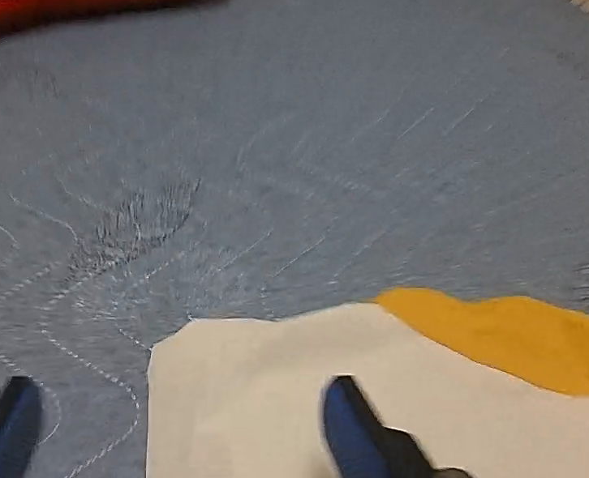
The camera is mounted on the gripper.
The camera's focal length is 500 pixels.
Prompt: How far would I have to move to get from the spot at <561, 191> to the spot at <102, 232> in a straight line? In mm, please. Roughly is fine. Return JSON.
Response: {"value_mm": 458}

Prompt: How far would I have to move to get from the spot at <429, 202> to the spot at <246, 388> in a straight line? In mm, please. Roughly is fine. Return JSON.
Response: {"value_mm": 283}

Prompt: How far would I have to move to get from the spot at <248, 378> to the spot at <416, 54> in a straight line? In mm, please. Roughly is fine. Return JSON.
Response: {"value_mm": 537}

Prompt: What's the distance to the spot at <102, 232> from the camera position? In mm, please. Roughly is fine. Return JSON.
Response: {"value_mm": 388}

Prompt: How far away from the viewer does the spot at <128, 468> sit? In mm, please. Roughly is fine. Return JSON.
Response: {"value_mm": 271}

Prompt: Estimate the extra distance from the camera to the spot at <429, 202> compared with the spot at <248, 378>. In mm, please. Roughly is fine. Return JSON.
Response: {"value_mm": 218}

